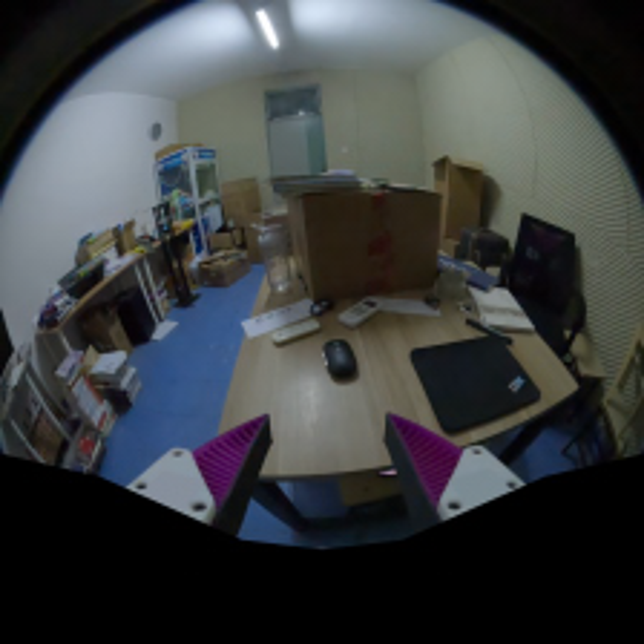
Which is nearer in depth, the large cardboard box seen at <366, 240> or the light wooden desk seen at <360, 418>?

The light wooden desk is the nearer one.

Work out how far the dark computer mouse seen at <340, 357> is from the camera's viewpoint.

The depth is 47.7 cm.

Quick one: depth of the spot at <349, 245>?

64.2 cm or so.

Report the depth difference of the spot at <314, 286> with respect to the spot at <389, 340>.

About 13.6 cm further away.

Going by depth from the camera, is the white keyboard seen at <297, 334> the nearer one relative to the spot at <234, 214>?

Yes

What's the length of the vector from the spot at <314, 286> to the dark computer mouse seen at <340, 357>?

Around 27.6 cm, point to point.

